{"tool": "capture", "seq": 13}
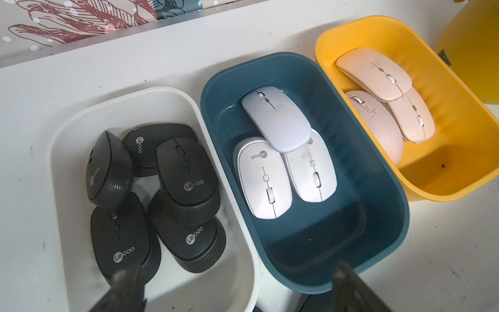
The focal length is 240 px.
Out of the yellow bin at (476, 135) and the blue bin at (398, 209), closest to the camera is the blue bin.
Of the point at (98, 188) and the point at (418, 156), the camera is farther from the point at (418, 156).
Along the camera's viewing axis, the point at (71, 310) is 7.8 inches out.
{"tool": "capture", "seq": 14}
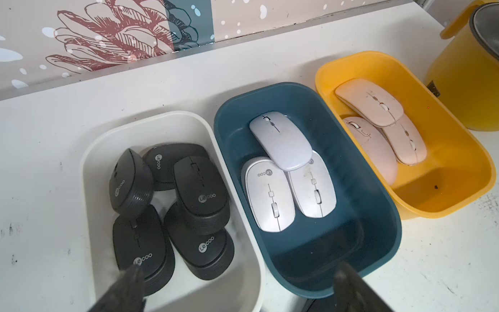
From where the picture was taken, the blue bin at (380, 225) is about 12.2 inches away.
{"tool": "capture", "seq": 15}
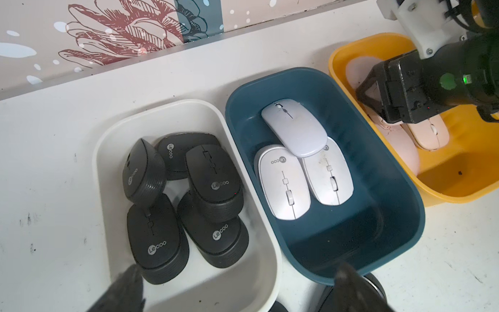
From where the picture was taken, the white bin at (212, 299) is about 11.0 inches away.
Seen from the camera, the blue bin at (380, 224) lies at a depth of 12.7 inches.
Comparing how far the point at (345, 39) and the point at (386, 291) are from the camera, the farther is the point at (345, 39).
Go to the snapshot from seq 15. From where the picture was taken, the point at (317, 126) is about 12.8 inches away.
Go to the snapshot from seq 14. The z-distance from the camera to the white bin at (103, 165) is 12.2 inches.
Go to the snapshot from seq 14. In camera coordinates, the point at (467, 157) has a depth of 14.2 inches.
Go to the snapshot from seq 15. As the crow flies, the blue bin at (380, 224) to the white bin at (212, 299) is 8.7 inches.
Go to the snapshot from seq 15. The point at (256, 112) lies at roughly 14.9 inches from the camera.
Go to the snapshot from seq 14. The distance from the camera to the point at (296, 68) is 18.5 inches.
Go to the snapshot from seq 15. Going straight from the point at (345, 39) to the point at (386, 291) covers 15.9 inches.
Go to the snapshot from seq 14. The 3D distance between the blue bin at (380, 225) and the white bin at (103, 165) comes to 14.0 inches.
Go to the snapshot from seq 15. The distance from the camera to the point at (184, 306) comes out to 10.9 inches.
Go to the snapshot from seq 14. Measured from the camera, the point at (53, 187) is 12.9 inches away.
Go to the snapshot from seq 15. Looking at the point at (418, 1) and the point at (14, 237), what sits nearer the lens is the point at (418, 1).
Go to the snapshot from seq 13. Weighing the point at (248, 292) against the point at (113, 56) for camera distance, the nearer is the point at (248, 292).
